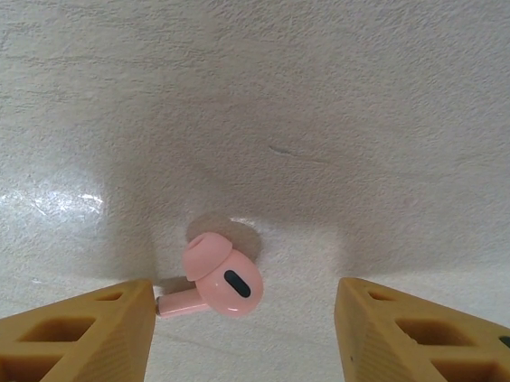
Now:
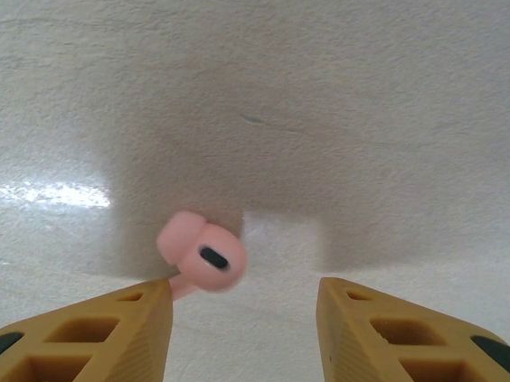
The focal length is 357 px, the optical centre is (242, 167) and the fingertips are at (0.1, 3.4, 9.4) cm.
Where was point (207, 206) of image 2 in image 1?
[234, 231]
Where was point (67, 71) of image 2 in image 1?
[106, 104]
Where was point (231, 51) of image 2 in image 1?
[263, 86]
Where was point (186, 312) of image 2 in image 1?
[209, 332]
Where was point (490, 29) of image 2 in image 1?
out of view
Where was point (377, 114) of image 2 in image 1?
[401, 146]
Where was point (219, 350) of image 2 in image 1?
[239, 370]
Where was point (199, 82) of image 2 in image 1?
[231, 115]
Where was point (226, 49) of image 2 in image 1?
[258, 85]
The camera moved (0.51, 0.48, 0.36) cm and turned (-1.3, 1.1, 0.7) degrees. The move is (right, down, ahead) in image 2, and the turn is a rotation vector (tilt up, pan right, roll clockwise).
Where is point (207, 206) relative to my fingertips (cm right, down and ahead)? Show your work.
In image 1: (234, 231)
Lens distortion: small
Corrected for the turn = (234, 231) rotated by (1.3, -1.1, -0.7) degrees = (228, 223)
Parallax in x = 228 - 207 = 21 px
Pixels from centre = 228 - 242 = -14 px
Depth = (focal length * move right - pixels from centre * move ahead) / parallax = (357 * 0.51 - (-14) * 0.36) / 21 = (182.07 - (-5.04)) / 21 = 187.11 / 21 = 8.9 cm
Right of the camera = (x - centre x) * depth / focal length = (207 - 242) * 8.9 / 357 = -0.9 cm
Down from the camera = (y - centre y) * depth / focal length = (206 - 167) * 8.9 / 357 = 1.0 cm
From the fingertips = (right, down, depth) - fingertips = (-0.9, 1.0, 8.9) - (0.1, 3.4, 9.4) = (-1.0, -2.4, -0.5) cm
Between the fingers? no
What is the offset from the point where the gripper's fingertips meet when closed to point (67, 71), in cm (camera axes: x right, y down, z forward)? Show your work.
In image 1: (106, 104)
Lens distortion: small
Corrected for the turn = (106, 104) rotated by (1.3, -1.1, -0.7) degrees = (97, 97)
Parallax in x = 97 - 67 = 30 px
Pixels from centre = 97 - 242 = -145 px
Depth = (focal length * move right - pixels from centre * move ahead) / parallax = (357 * 0.51 - (-145) * 0.36) / 30 = (182.07 - (-52.2)) / 30 = 234.27 / 30 = 7.8 cm
Right of the camera = (x - centre x) * depth / focal length = (67 - 242) * 7.8 / 357 = -3.8 cm
Down from the camera = (y - centre y) * depth / focal length = (71 - 167) * 7.8 / 357 = -2.1 cm
From the fingertips = (right, down, depth) - fingertips = (-3.8, -2.1, 7.8) - (0.1, 3.4, 9.4) = (-3.9, -5.5, -1.6) cm
Between the fingers? no
